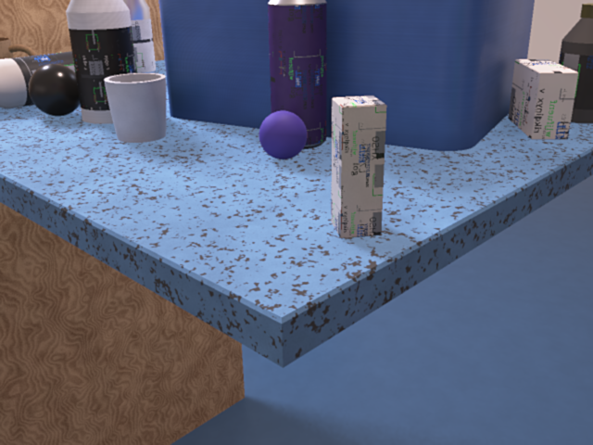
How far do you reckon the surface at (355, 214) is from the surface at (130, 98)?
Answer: about 30.8 cm
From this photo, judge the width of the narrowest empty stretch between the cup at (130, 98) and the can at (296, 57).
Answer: about 11.0 cm
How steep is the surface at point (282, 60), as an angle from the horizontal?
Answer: about 90 deg
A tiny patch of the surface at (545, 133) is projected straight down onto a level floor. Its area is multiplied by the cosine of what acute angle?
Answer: about 90 deg
